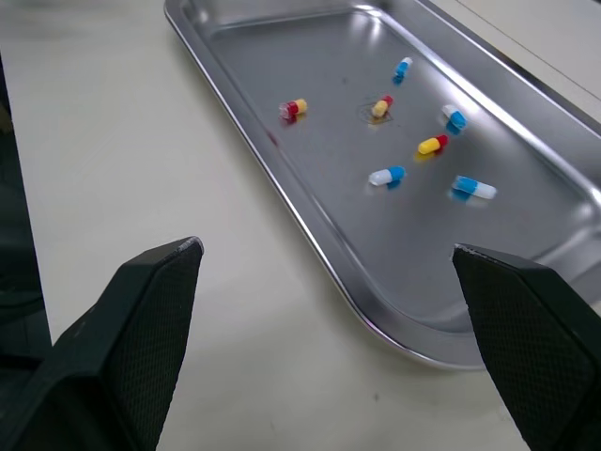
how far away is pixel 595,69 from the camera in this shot 12.7 in
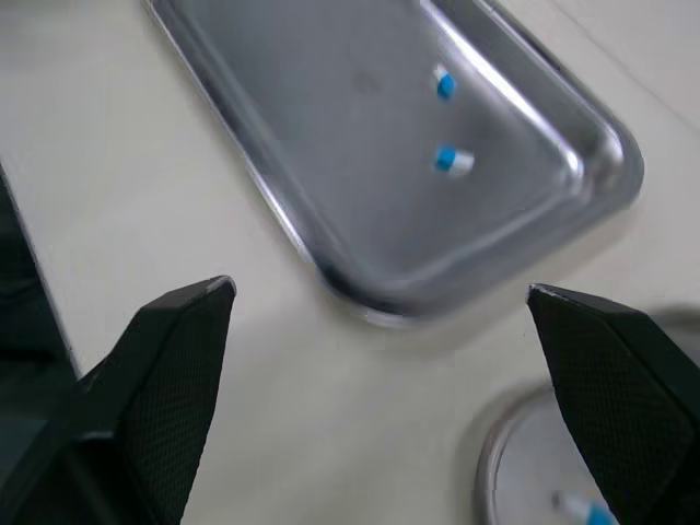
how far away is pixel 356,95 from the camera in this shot 10.3 in
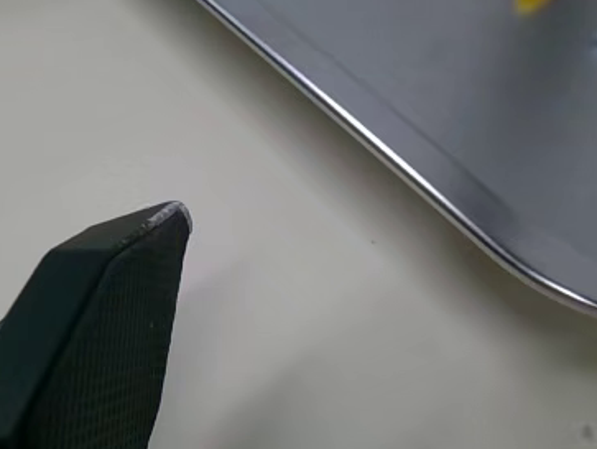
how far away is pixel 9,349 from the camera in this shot 2.6 in
